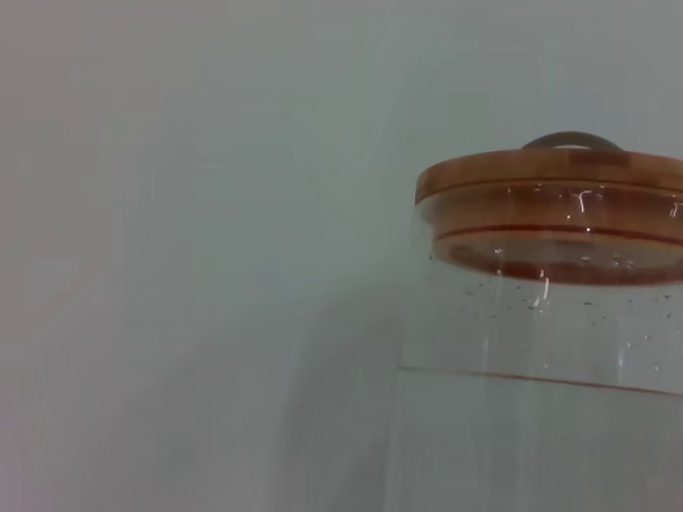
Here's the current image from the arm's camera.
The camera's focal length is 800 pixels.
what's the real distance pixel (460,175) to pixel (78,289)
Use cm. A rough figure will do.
23
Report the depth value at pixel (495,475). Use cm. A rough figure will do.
34
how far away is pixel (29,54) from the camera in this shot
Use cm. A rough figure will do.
47
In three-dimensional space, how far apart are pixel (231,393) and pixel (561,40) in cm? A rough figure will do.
30
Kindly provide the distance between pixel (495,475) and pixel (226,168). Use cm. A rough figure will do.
23
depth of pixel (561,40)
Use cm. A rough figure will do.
50
